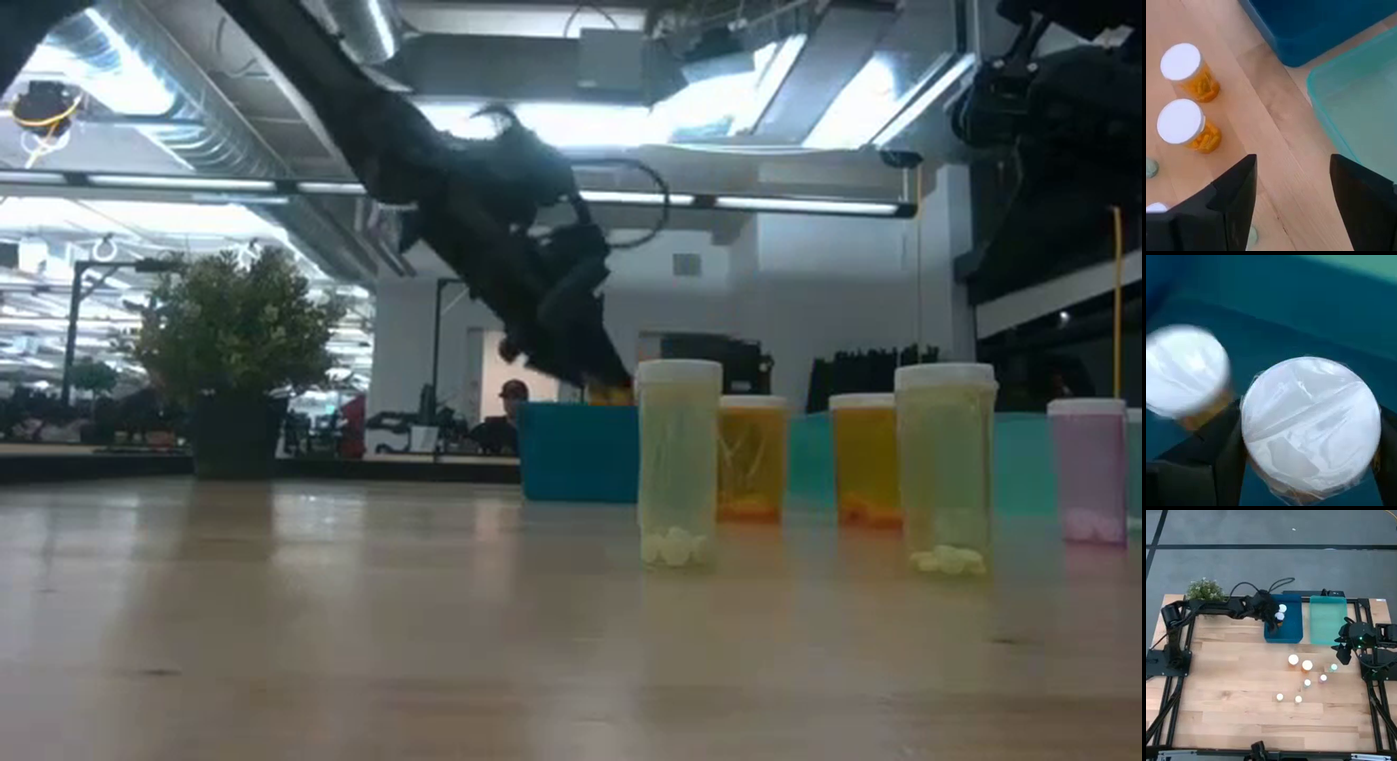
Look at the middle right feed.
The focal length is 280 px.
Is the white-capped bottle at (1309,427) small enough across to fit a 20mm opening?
no
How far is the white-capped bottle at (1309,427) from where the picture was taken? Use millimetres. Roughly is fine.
89mm
